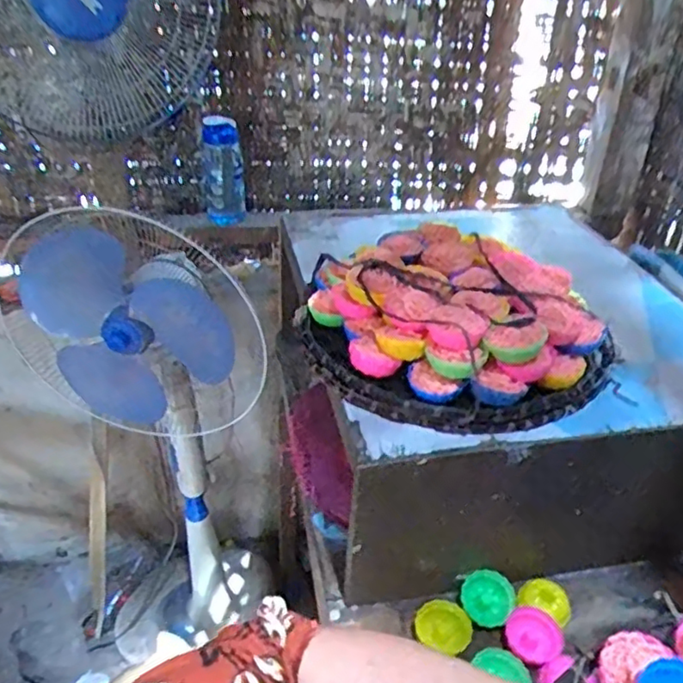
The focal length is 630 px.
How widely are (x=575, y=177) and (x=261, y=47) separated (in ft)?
2.357

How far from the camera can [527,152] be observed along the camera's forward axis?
1.324 m

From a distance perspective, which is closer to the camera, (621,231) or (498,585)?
(498,585)

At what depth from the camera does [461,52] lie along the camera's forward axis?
1.219 meters

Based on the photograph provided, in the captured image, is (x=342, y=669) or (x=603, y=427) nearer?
(x=342, y=669)

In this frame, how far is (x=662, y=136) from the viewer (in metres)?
1.215

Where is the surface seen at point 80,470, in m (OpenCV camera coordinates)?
(-0.594, 0.292, 1.423)

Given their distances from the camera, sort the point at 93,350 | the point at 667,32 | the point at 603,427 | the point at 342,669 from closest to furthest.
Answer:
1. the point at 342,669
2. the point at 603,427
3. the point at 93,350
4. the point at 667,32

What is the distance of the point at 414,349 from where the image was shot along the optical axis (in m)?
0.657

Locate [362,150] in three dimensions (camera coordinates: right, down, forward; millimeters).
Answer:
(44, -398, 1306)

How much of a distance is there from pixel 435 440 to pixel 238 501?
40.79 inches

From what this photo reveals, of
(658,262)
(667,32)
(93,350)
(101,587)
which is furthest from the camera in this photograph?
(101,587)

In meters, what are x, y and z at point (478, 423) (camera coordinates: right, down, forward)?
(0.139, 0.083, 0.633)

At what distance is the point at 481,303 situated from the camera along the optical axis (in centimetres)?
67.6

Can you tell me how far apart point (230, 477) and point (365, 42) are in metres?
0.999

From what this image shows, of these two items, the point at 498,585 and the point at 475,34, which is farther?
the point at 475,34

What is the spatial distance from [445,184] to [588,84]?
33.8 cm

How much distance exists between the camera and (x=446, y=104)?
126.5 cm

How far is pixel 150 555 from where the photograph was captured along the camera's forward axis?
5.237 ft

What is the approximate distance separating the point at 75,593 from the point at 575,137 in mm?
1554

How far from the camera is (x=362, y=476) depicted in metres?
0.615

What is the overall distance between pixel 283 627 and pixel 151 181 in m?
1.072

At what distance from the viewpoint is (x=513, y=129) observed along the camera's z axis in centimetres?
129.6
